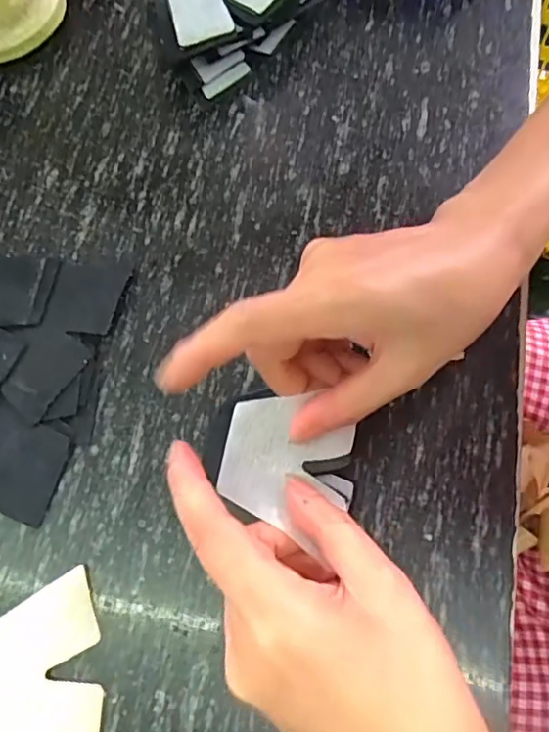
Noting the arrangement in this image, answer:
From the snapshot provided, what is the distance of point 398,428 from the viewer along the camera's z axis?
27.8cm

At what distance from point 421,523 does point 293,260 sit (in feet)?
0.51

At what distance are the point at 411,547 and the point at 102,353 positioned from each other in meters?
0.19

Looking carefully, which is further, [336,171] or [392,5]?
[392,5]

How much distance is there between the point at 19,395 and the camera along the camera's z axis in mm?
281

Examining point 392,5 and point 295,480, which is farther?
point 392,5

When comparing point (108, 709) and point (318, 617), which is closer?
point (318, 617)

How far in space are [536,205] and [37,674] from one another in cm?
30.2

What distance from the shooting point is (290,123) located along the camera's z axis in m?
0.34

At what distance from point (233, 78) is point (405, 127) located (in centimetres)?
11.4

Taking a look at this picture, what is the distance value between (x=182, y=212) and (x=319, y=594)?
0.750ft

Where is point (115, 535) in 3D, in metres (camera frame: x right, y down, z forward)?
(-0.077, 0.082, 0.268)

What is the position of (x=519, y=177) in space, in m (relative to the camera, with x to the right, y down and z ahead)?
(0.111, -0.085, 0.246)

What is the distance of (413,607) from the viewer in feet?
0.62

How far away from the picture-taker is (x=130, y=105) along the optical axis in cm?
35.0

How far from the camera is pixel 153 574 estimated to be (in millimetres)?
261

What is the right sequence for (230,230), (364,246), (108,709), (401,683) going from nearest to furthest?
(401,683)
(364,246)
(108,709)
(230,230)

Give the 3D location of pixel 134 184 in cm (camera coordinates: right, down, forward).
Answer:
(-8.4, -11.0, 33.0)

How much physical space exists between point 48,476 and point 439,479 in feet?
0.64

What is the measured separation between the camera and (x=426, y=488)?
0.879ft

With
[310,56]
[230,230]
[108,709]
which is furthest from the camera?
[310,56]

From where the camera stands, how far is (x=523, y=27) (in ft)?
1.15

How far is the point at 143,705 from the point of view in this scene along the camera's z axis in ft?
0.80
